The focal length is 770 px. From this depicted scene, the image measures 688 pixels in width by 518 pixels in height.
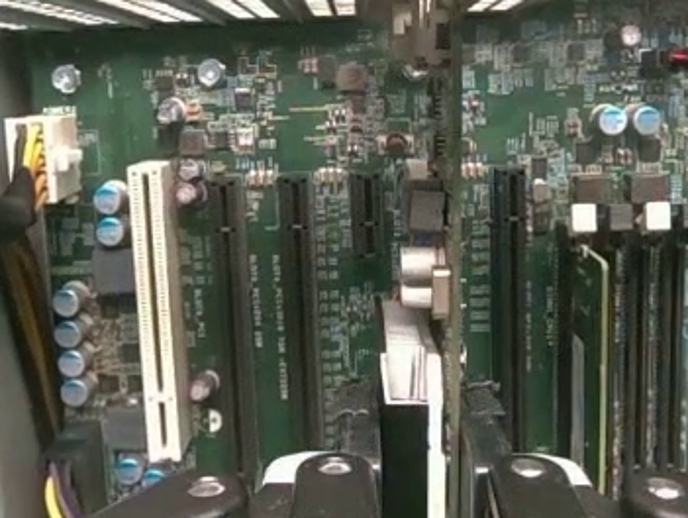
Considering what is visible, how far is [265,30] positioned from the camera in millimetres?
216

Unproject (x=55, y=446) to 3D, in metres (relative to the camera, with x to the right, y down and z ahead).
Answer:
(-0.082, 0.053, 0.227)

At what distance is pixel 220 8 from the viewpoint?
176mm

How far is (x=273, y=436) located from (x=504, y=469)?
13.7 cm

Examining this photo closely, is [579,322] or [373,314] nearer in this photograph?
[579,322]

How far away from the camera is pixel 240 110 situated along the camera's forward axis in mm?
221

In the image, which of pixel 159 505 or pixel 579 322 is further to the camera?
pixel 579 322

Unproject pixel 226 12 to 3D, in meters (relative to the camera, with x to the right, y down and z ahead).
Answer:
(-0.029, -0.061, 0.187)

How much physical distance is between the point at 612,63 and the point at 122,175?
14.6 cm

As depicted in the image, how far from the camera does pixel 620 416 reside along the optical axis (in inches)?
9.28

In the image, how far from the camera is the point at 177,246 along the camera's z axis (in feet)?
0.74

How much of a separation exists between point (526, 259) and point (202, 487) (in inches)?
5.56

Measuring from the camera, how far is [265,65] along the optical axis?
0.22 meters

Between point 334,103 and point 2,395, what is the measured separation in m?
0.12

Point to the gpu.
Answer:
[410, 469]

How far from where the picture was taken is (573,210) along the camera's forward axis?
20.7 centimetres

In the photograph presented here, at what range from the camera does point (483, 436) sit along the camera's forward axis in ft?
0.43

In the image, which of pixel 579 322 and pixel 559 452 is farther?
pixel 559 452
